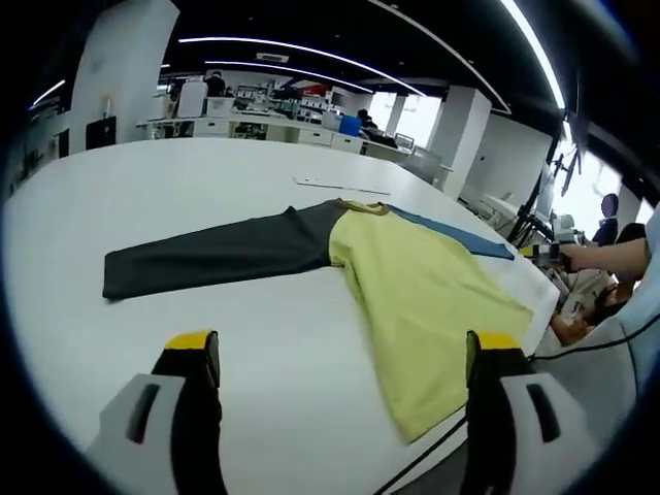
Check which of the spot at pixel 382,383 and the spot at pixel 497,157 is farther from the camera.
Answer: spot at pixel 497,157
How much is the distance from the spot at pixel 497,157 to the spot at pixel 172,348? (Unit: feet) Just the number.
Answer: 18.0
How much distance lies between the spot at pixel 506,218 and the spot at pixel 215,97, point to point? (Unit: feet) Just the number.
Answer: 10.8
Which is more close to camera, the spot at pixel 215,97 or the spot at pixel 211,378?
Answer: spot at pixel 211,378
